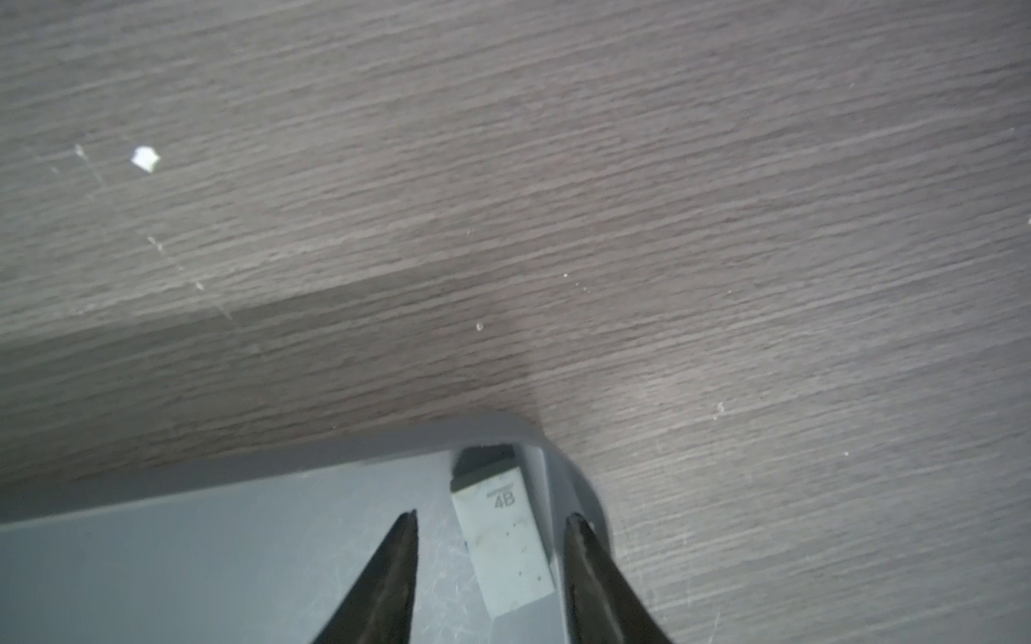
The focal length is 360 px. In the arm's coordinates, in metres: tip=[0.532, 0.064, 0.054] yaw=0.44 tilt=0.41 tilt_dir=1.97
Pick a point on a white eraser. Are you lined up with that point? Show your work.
White eraser: at (492, 504)
Spot straight below the gripper: (499, 492)
Gap right in the image ~ -0.003 m
Gap up in the image ~ -0.003 m
Image right, in the arm's axes = (cos(yaw), sin(yaw)) = (cos(0.44), sin(0.44)) = (0.905, 0.426)
Image up, in the arm's axes = (-sin(yaw), cos(yaw)) = (-0.426, 0.905)
Move = gap right * image right + gap up * image up = -0.003 * (0.905, 0.426) + (-0.003) * (-0.426, 0.905) = (-0.001, -0.004) m
Target = tip + move = (0.532, 0.064) + (-0.001, -0.004) = (0.531, 0.060) m
Length of the move = sqrt((-0.001)**2 + (-0.004)**2) = 0.004 m
Lined up (within 0.02 m)? 0.004 < 0.02, so yes
